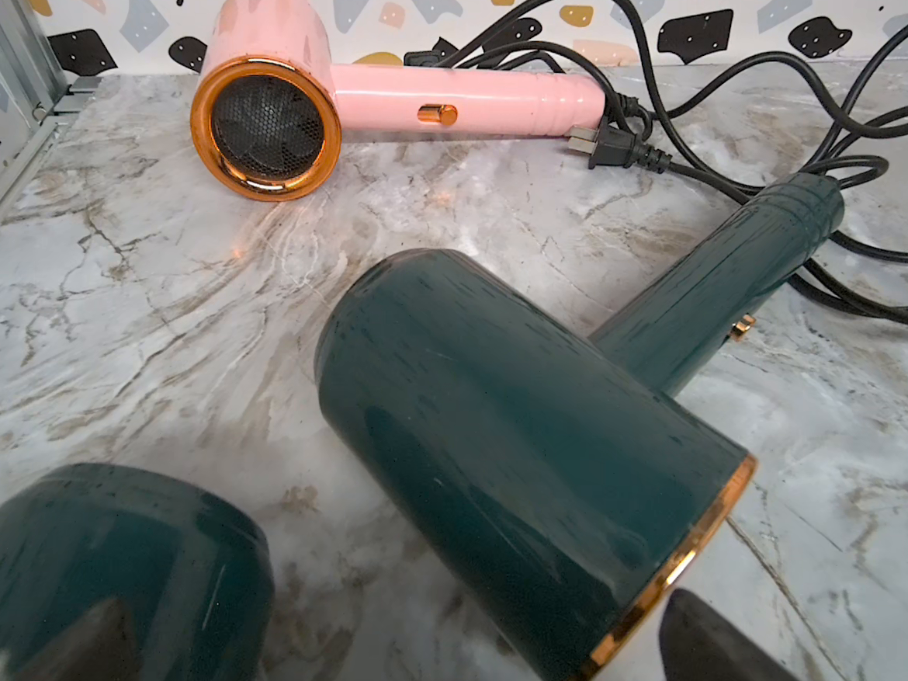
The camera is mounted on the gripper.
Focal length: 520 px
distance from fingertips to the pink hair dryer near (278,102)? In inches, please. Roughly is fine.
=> 10 in
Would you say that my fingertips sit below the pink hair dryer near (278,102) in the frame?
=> yes
